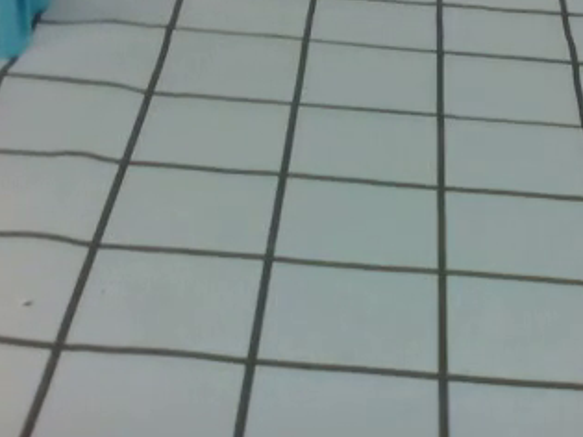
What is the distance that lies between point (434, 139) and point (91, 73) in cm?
10.9

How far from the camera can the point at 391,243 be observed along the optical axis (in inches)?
11.94

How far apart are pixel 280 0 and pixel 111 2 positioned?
58 millimetres

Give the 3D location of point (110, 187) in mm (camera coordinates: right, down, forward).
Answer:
(-50, -8, 315)

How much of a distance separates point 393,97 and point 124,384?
144 millimetres

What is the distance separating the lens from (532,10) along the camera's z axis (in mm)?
407

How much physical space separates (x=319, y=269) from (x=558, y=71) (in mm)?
132

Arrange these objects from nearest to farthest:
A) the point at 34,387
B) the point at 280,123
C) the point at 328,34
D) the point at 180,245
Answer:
1. the point at 34,387
2. the point at 180,245
3. the point at 280,123
4. the point at 328,34

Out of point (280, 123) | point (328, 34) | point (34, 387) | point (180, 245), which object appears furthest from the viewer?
point (328, 34)

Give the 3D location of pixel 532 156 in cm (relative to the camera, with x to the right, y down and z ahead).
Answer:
(7.3, -1.9, 33.8)

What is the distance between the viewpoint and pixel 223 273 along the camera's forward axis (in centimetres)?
29.1

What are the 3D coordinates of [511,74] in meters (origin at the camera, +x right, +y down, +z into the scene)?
(0.074, -0.048, 0.373)

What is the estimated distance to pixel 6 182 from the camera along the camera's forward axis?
0.31m

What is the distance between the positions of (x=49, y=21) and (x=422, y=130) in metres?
0.13

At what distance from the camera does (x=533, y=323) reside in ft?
0.93

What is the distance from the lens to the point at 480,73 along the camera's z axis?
0.37m

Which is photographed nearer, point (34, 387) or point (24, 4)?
point (34, 387)

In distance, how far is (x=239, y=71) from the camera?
0.36 m

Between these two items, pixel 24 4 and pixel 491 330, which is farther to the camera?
pixel 24 4

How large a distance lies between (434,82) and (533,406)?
13.8cm

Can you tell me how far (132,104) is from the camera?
346 millimetres

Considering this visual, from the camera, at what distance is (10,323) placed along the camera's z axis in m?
0.27

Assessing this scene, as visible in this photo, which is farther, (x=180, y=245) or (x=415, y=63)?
(x=415, y=63)
